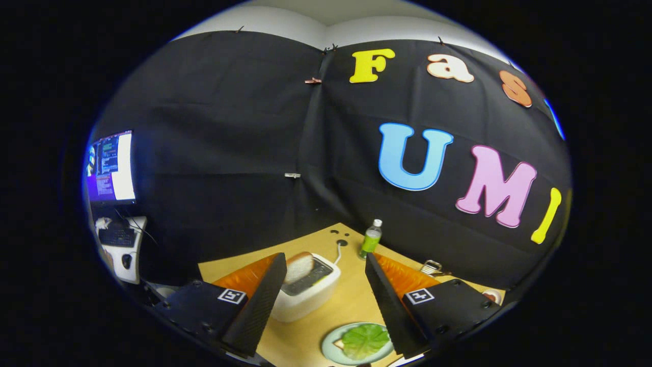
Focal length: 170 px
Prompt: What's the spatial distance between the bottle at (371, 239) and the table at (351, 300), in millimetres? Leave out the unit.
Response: 271

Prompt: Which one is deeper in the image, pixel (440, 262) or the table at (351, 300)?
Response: pixel (440, 262)

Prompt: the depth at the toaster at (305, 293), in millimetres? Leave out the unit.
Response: 274

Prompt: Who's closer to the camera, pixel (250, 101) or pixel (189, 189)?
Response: pixel (189, 189)

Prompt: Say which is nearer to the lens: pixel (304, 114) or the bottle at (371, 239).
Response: bottle at (371, 239)

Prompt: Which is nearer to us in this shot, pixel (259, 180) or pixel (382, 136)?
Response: pixel (382, 136)

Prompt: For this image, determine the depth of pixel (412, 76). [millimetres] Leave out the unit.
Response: 539

